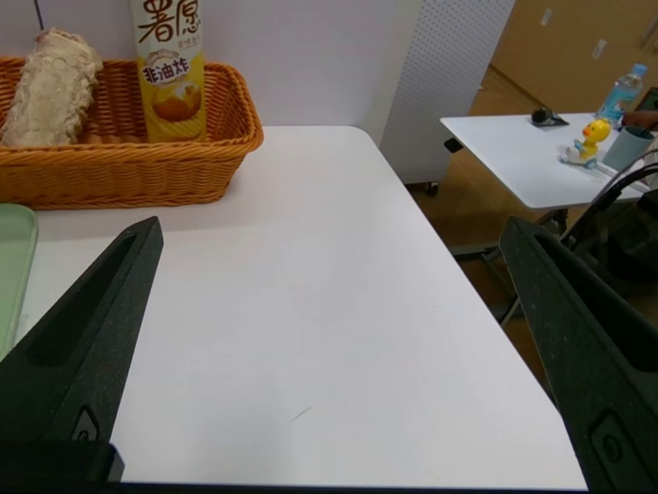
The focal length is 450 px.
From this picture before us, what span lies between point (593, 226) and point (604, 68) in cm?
150.4

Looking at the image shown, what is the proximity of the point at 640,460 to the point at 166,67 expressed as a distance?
1.401 ft

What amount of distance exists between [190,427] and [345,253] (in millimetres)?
227

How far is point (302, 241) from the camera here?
457 mm

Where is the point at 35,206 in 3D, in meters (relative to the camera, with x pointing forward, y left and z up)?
(0.411, 0.286, 0.039)

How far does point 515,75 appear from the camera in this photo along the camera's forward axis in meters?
3.108

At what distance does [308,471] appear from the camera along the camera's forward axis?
28.8cm

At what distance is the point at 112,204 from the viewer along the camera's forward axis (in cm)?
43.3

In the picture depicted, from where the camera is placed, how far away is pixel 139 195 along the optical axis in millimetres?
430

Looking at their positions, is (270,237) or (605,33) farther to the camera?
(605,33)

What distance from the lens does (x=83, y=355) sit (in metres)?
0.080

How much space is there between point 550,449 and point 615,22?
286.3 cm

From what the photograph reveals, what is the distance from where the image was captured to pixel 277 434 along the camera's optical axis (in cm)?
30.2

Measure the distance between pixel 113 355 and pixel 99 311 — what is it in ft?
0.034

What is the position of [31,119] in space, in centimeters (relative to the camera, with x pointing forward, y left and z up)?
(41.4, 29.2, 12.5)

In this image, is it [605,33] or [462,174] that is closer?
[462,174]

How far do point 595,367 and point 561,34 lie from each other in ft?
10.699

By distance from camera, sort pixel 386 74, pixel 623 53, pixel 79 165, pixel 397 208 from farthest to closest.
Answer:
pixel 623 53, pixel 386 74, pixel 397 208, pixel 79 165

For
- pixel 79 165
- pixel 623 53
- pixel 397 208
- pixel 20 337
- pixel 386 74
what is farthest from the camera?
pixel 623 53

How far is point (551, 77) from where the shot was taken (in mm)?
2862

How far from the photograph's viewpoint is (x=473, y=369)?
0.376m

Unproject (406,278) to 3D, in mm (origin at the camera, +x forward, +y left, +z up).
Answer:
(445, -75, -31)

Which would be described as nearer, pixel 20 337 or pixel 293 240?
pixel 20 337
